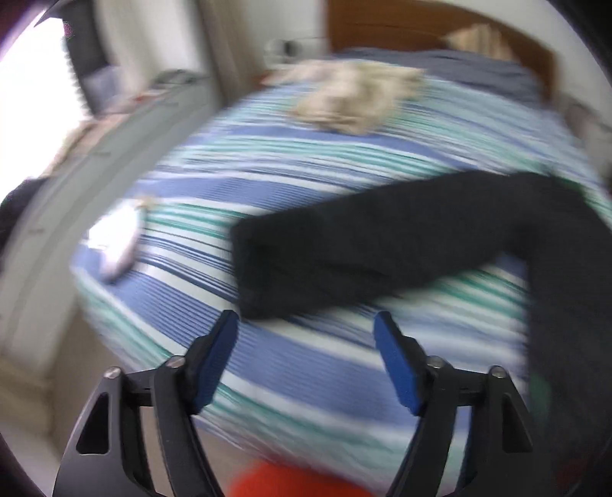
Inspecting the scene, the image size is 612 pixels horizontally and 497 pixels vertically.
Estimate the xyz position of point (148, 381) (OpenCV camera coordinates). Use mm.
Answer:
(-56, 46, 63)

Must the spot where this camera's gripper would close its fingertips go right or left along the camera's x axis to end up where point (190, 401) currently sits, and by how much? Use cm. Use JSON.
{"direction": "left", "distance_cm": 3.7}

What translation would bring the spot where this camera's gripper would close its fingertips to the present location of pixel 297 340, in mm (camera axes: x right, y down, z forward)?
(-6, 44, 76)

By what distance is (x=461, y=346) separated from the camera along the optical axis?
17.6 centimetres

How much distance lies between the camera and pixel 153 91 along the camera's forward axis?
130.0 centimetres

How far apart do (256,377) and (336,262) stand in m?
0.133

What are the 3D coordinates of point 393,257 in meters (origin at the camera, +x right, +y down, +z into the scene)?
(0.091, 0.003, 0.229)

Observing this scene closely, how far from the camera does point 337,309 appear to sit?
22.3 centimetres

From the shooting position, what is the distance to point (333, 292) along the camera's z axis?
219 millimetres

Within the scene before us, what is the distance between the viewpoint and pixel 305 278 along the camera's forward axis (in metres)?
0.225

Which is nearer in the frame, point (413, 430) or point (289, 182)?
point (413, 430)

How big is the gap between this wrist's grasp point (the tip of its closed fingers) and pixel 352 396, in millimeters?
100

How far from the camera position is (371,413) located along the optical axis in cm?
15.7

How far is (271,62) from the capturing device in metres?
1.604

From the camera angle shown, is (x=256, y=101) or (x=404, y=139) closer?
(x=404, y=139)

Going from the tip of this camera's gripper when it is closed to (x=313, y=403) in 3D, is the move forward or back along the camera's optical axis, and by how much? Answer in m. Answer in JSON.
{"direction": "forward", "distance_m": 0.040}

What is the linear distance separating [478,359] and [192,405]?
23.2 cm

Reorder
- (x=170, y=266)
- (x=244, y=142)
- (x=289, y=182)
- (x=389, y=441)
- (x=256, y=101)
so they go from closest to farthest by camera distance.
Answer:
(x=389, y=441), (x=170, y=266), (x=289, y=182), (x=244, y=142), (x=256, y=101)

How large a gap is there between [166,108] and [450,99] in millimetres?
1708

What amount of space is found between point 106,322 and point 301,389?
271mm

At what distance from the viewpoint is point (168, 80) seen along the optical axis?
1.286 meters

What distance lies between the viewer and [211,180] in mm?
381

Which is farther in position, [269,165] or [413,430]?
[269,165]

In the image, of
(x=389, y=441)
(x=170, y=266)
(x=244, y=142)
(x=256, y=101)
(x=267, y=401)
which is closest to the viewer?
(x=389, y=441)

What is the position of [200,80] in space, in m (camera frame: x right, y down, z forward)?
(-0.815, -1.372, 1.352)

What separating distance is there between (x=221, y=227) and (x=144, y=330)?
166 mm

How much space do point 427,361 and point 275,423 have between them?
154mm
